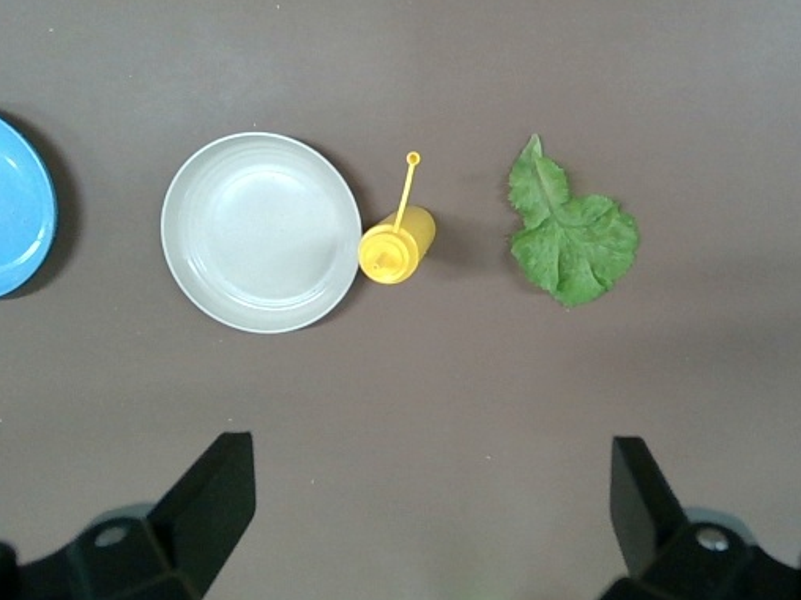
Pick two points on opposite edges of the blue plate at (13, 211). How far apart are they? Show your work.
Actual span ≈ 15.9 cm
Edge pixels: (13, 129), (13, 288)
Span in pixels = 288 - 129 = 159 px
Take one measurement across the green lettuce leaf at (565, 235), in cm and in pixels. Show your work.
Actual span ≈ 14.1 cm
Edge pixels: (510, 189), (617, 279)
Span in pixels = √((617 - 510)² + (279 - 189)²) = 140 px
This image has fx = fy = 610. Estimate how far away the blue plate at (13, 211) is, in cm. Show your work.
Depth = focal length × actual span / span in pixels = 610 × 15.9 / 159 = 61.0 cm
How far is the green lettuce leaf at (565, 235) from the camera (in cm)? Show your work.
Depth = focal length × actual span / span in pixels = 610 × 14.1 / 140 = 61.4 cm
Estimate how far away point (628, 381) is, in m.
0.634
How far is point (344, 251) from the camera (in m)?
0.604
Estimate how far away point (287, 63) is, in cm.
59.1
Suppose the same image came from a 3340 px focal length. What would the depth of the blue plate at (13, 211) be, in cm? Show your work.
Depth = focal length × actual span / span in pixels = 3340 × 15.9 / 159 = 334.0 cm
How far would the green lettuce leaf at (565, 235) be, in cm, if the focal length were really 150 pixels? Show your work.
Depth = focal length × actual span / span in pixels = 150 × 14.1 / 140 = 15.1 cm
